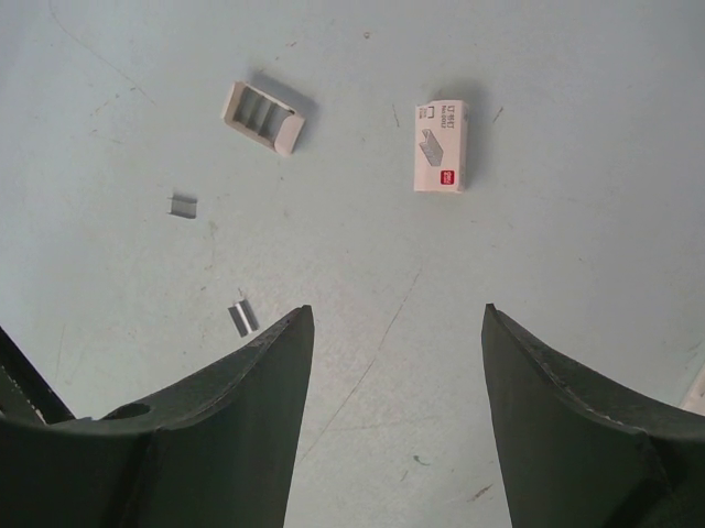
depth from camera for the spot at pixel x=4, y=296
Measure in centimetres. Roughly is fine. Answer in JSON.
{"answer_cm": 53}
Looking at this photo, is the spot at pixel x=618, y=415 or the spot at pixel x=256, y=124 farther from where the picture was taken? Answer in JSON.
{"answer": "spot at pixel x=256, y=124"}
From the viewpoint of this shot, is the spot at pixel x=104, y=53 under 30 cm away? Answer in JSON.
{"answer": false}
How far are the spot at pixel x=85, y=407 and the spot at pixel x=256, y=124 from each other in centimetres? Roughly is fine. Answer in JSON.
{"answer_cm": 34}
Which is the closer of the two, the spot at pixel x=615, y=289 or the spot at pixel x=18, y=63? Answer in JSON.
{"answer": "spot at pixel x=615, y=289"}
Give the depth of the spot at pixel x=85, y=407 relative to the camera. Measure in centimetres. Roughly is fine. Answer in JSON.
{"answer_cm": 49}
